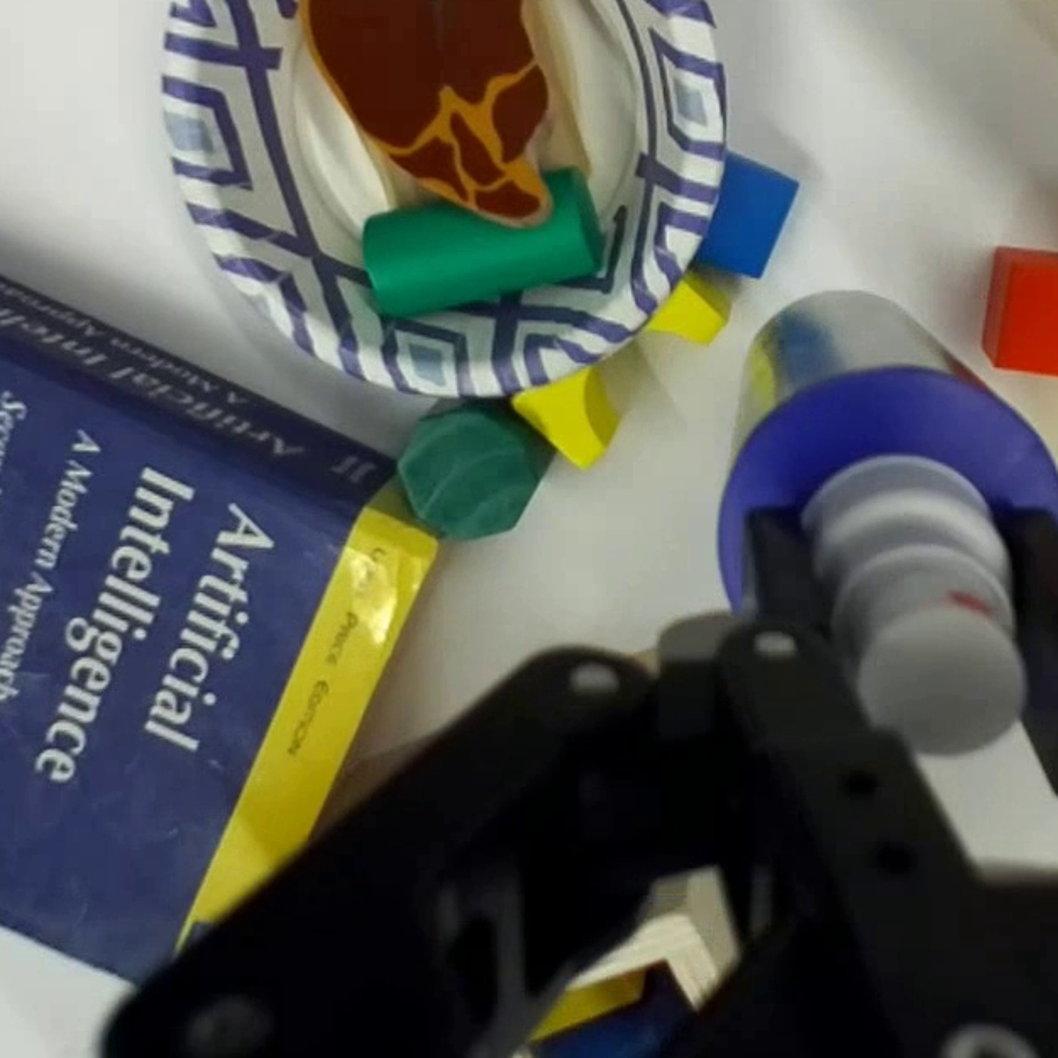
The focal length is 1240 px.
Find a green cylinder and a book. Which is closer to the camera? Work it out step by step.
Green cylinder: pixel (483, 249), depth ≈ 32.6 cm
Book: pixel (36, 586), depth ≈ 35.9 cm
Depths: 32.6 < 35.9
Closer: green cylinder
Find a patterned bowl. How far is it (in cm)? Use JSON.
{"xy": [229, 78], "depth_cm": 32.9}
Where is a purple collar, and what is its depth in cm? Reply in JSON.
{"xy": [896, 413], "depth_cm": 17.1}
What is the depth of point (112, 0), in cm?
35.6
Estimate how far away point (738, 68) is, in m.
0.346
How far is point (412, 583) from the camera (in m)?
0.346
